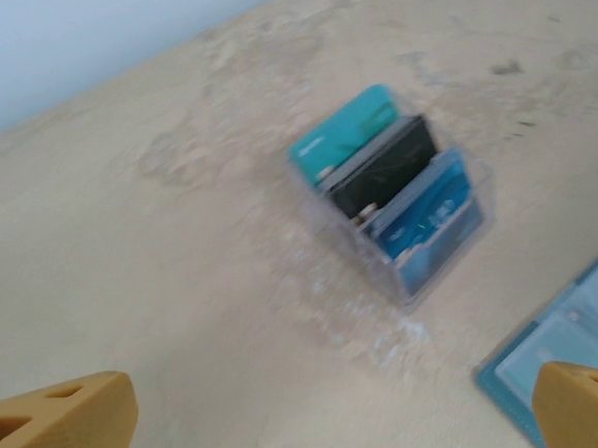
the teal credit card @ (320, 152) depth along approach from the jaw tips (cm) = 19.8
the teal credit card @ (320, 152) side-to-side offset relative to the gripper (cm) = 0.6 to the left
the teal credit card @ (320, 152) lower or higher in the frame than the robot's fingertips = higher
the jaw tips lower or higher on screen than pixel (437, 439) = higher
